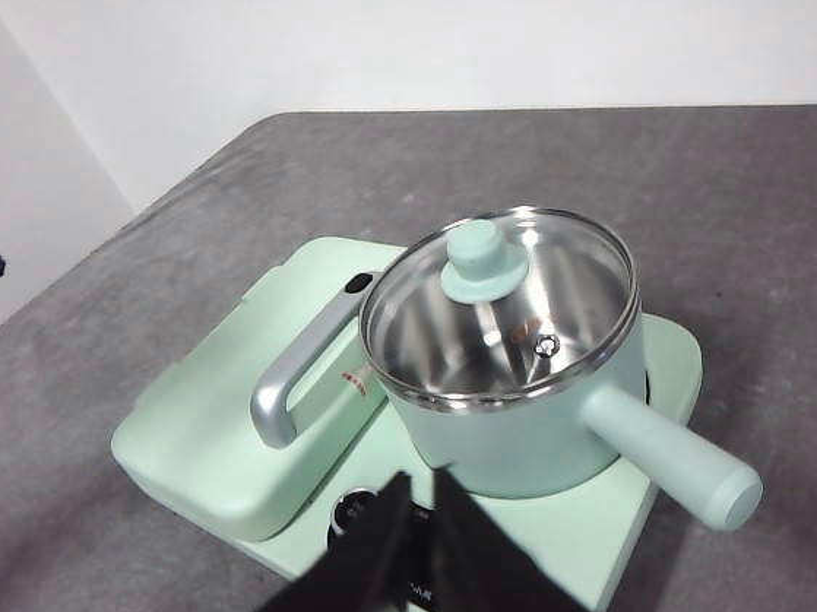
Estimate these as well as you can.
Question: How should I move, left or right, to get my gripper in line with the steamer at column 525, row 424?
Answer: right

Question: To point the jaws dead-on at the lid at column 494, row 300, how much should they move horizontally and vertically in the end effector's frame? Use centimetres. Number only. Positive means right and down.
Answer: 4.0, 3.9

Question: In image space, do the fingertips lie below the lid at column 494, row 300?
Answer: yes

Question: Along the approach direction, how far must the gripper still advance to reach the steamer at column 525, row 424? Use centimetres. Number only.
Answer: 18.4

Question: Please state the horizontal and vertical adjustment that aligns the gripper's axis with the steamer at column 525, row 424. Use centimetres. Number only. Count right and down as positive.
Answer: 5.2, 8.8

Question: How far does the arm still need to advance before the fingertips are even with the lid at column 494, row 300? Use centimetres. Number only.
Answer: 23.2

